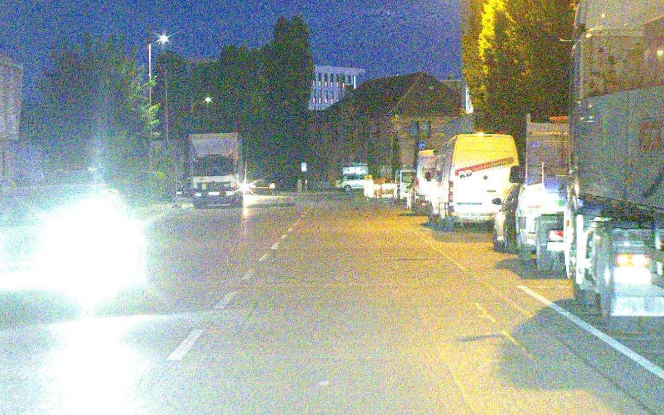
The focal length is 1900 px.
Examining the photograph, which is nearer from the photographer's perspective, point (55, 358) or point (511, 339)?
point (55, 358)

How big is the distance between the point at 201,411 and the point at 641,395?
3154 mm

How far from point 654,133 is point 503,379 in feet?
11.9

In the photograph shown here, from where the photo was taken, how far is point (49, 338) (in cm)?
1759

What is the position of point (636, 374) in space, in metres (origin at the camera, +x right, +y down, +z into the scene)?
(2.30, 1.25, 14.33)

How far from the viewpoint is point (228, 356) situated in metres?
15.5

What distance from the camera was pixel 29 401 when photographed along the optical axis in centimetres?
1272

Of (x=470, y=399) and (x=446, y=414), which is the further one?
(x=470, y=399)

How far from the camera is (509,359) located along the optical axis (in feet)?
50.5

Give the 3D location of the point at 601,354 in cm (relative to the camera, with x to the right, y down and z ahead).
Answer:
(224, 121, 1581)

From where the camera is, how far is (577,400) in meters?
12.7

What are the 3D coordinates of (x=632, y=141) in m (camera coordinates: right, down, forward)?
(2.87, -0.63, 18.11)

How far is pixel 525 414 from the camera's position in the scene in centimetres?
1204

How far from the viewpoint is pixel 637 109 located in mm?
17725

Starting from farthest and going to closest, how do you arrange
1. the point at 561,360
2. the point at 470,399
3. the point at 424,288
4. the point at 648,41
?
the point at 424,288, the point at 648,41, the point at 561,360, the point at 470,399

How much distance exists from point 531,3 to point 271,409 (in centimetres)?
5339

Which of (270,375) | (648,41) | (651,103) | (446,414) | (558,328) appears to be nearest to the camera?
(446,414)

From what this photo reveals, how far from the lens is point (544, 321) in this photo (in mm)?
18905

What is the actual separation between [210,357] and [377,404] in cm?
330

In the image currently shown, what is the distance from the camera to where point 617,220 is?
20824 millimetres

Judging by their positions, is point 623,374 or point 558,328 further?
point 558,328

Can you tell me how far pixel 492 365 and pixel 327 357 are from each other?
1374 millimetres

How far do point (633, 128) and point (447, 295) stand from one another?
18.3 feet
